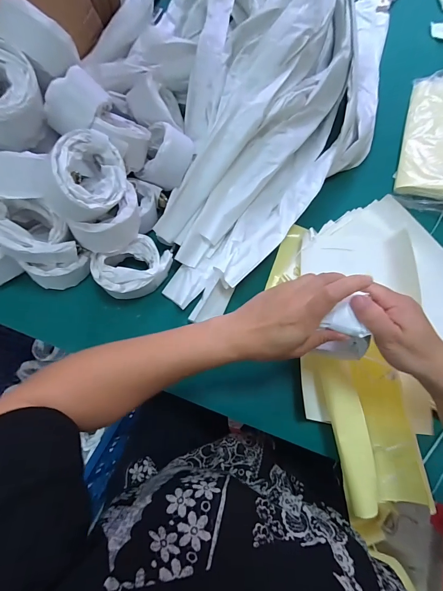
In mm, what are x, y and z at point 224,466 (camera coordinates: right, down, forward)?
(4, 245, 434)

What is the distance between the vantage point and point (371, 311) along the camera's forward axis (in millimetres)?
286

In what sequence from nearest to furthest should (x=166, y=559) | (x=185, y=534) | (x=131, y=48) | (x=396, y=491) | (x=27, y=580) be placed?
(x=27, y=580) → (x=166, y=559) → (x=185, y=534) → (x=396, y=491) → (x=131, y=48)

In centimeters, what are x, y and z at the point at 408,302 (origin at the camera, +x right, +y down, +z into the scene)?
(17.9, 0.7, 29.0)

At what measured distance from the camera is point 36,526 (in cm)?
17.2

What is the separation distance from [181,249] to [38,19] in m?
0.320

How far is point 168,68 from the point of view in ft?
1.711

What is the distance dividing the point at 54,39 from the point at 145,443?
0.736 meters

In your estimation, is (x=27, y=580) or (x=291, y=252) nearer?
(x=27, y=580)

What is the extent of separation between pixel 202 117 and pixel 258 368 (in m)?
0.406

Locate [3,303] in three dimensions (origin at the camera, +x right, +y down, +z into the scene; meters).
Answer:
(-0.335, 0.013, 0.465)

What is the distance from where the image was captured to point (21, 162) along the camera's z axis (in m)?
0.361

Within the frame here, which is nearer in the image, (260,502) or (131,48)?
(260,502)

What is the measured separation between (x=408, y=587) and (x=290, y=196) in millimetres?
1223

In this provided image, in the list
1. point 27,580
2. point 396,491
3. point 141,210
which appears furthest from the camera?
point 141,210

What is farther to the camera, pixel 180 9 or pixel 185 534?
pixel 180 9

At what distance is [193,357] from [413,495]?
0.299 meters

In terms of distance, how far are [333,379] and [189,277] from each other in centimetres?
24.0

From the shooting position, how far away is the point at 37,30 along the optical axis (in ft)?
1.204

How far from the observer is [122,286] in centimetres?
42.1

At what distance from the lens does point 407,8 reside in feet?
2.373

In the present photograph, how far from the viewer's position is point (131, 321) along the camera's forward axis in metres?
0.456

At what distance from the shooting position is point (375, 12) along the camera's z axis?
0.705 metres
